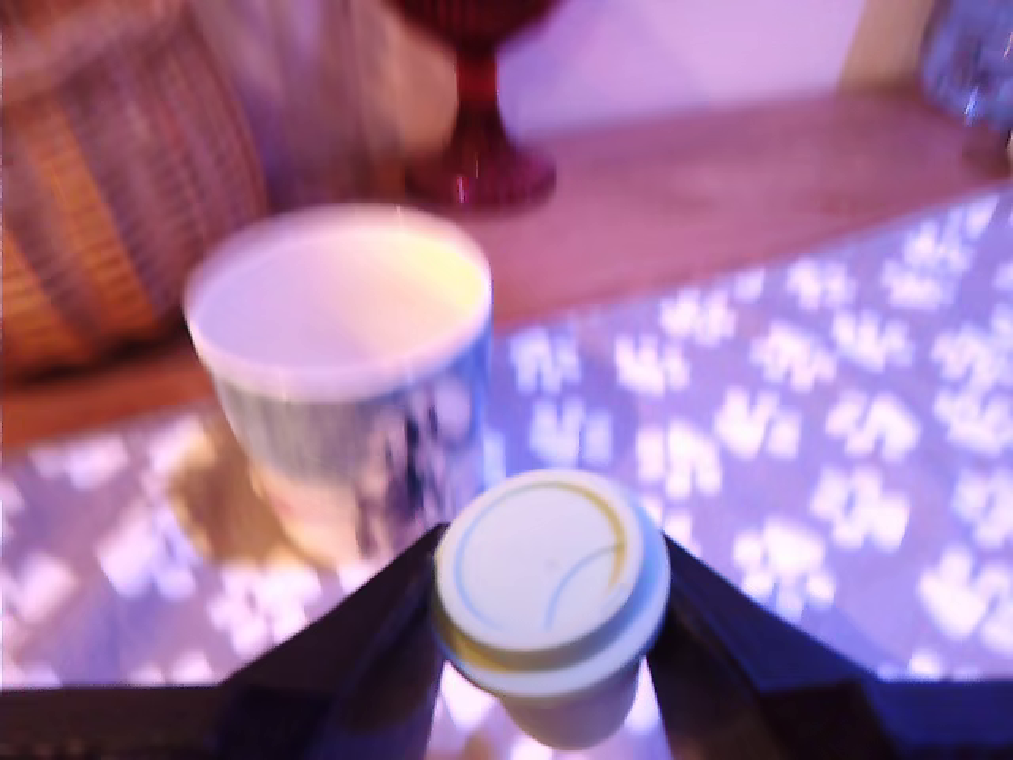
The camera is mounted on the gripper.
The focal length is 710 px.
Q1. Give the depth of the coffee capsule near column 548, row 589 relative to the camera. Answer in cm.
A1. 9.8 cm.

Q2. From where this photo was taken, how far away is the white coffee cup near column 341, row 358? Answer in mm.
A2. 248 mm.

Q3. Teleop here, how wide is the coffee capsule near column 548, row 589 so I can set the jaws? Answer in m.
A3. 0.033 m.

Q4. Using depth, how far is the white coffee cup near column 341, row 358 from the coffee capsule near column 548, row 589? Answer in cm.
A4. 16.7 cm.

